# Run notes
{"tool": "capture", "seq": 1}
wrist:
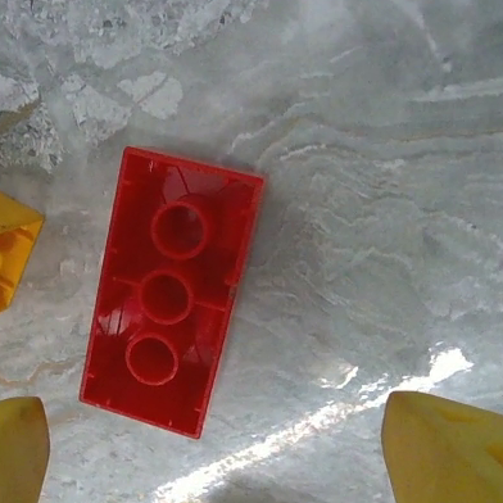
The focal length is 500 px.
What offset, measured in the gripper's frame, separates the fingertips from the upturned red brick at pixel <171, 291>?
Move the gripper 1.1 centimetres left, 0.6 centimetres up and 3.5 centimetres forward.
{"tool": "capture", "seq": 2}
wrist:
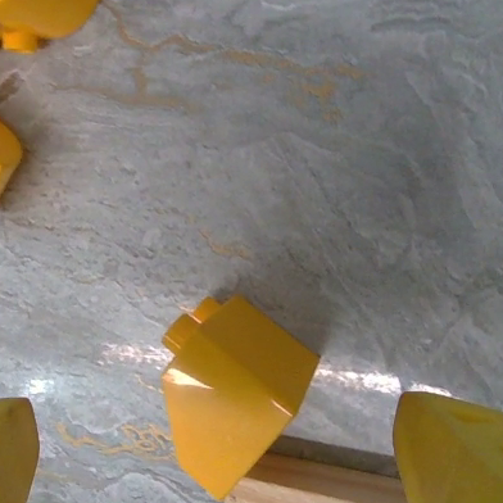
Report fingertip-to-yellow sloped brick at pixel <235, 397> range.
Approximately 1.5 centimetres.
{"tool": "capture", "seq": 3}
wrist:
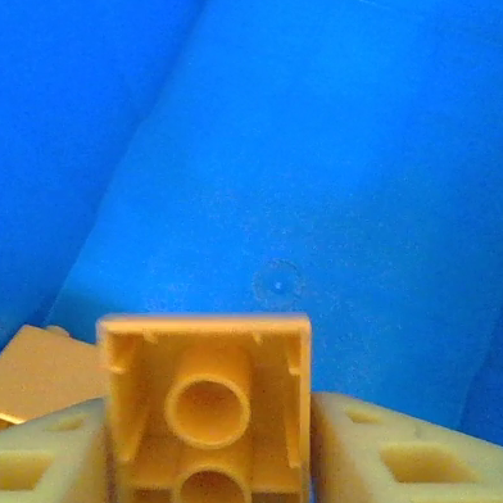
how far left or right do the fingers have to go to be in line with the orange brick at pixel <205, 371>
Probably 0.2 centimetres left.
